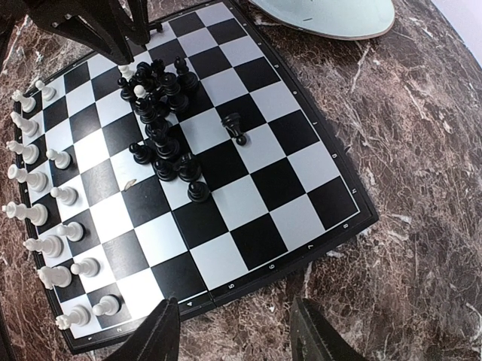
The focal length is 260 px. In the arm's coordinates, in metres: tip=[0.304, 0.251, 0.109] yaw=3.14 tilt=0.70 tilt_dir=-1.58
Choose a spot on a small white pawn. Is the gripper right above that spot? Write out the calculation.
Small white pawn: pixel (61, 157)
Going straight down, the gripper lands at: (234, 284)
Offset right in the picture ≈ -0.148 m
Offset up in the picture ≈ 0.094 m
Picture right, in the arm's axes = (cos(yaw), sin(yaw)) = (cos(3.14), sin(3.14)) = (-1.000, 0.002)
Picture up, in the arm's axes = (-sin(yaw), cos(yaw)) = (-0.002, -1.000)
Move = offset right × picture right + offset up × picture up = -0.148 × (-1.000, 0.002) + 0.094 × (-0.002, -1.000) = (0.148, -0.094) m
Goal = tip + move = (0.304, 0.251) + (0.148, -0.094) = (0.452, 0.157) m
Distance to move = √(0.148² + (-0.094)²) = 0.175 m
Lined up (within 0.02 m)? 0.175 ≥ 0.02, so no
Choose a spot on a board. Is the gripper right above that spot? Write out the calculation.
Board: pixel (288, 199)
Going straight down, the gripper lands at: (234, 284)
Offset right in the picture ≈ 0.040 m
Offset up in the picture ≈ 0.060 m
Picture right, in the arm's axes = (cos(yaw), sin(yaw)) = (cos(3.14), sin(3.14)) = (-1.000, 0.002)
Picture up, in the arm's axes = (-sin(yaw), cos(yaw)) = (-0.002, -1.000)
Move = offset right × picture right + offset up × picture up = 0.040 × (-1.000, 0.002) + 0.060 × (-0.002, -1.000) = (-0.040, -0.060) m
Goal = tip + move = (0.304, 0.251) + (-0.040, -0.060) = (0.264, 0.191) m
Distance to move = √((-0.040)² + (-0.060)²) = 0.072 m
Lined up (within 0.02 m)? 0.072 ≥ 0.02, so no
